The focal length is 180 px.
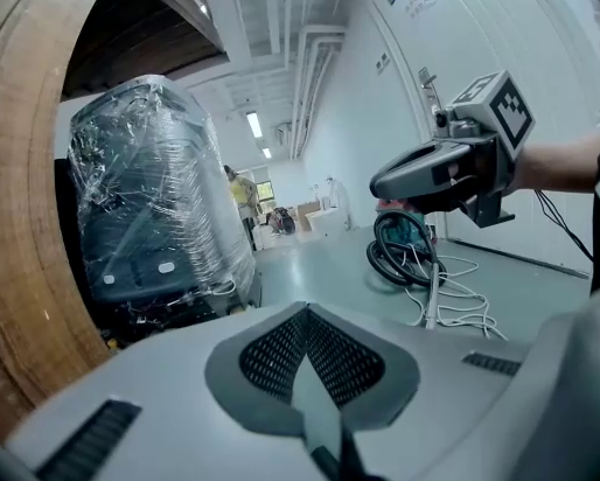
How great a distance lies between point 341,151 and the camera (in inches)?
103.46

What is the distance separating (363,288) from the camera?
0.880 m

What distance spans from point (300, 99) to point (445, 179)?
3.581m

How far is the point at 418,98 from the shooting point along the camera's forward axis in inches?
32.52

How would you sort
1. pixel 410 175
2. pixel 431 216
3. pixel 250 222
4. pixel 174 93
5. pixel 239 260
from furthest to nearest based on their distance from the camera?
pixel 250 222
pixel 431 216
pixel 239 260
pixel 174 93
pixel 410 175

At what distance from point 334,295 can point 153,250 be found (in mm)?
795

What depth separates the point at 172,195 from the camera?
46.2 centimetres

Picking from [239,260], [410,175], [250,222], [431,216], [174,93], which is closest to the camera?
[410,175]

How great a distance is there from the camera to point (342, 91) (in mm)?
1834

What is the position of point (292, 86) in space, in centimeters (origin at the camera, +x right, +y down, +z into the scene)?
(-16.9, -289.9, 260.9)

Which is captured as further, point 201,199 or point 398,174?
point 201,199

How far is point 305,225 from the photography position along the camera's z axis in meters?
4.219

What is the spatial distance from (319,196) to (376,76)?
3.336 meters

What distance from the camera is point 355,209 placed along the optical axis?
9.317ft

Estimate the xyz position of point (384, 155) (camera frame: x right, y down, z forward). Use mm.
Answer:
(867, -852, 1555)

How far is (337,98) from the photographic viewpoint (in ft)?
6.702

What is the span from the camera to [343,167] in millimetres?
2755

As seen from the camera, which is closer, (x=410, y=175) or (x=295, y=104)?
(x=410, y=175)

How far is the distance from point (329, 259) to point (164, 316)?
115.5cm

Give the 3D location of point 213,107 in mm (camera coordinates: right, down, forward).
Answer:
(-1603, -2338, 2463)

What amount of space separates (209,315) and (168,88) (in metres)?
0.813

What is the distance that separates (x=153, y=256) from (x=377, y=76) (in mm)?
2023

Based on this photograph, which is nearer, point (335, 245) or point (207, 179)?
point (207, 179)
